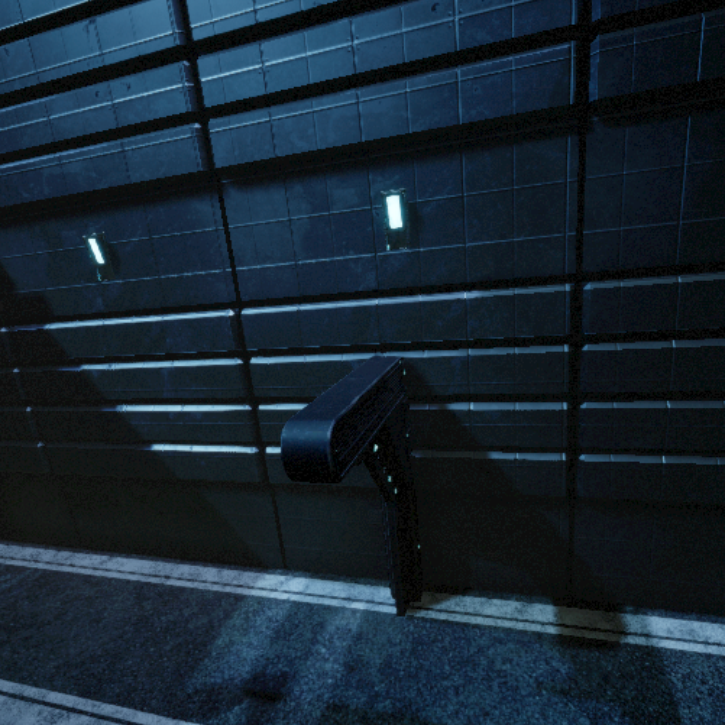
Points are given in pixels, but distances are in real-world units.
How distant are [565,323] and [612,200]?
6.05 feet

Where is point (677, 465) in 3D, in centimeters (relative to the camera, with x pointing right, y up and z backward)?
(503, -166, -712)

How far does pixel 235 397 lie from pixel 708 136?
28.3 feet

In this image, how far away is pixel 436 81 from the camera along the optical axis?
7.06m

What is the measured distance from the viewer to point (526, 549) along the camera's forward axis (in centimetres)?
841

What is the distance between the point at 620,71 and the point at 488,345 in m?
4.03

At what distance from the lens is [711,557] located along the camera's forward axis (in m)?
7.45

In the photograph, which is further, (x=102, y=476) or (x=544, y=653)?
(x=102, y=476)

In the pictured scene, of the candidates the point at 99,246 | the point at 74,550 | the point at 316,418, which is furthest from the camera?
the point at 74,550

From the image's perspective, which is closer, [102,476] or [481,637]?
[481,637]

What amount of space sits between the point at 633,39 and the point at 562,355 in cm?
419

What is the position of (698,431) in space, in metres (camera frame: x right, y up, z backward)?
(5.19, -1.09, -6.94)

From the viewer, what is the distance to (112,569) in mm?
11087

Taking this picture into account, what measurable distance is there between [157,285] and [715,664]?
38.8 ft

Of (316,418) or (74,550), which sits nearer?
(316,418)

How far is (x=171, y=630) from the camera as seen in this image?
347 inches

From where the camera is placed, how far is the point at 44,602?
33.1 feet

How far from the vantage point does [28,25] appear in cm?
892

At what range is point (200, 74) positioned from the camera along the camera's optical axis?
811 centimetres

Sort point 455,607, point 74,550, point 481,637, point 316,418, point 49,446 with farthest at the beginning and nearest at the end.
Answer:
point 74,550 → point 49,446 → point 455,607 → point 481,637 → point 316,418

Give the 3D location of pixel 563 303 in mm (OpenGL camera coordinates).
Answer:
(3107, 884, -7149)

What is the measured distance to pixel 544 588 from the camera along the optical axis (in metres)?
8.47

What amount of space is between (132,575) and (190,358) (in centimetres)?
558
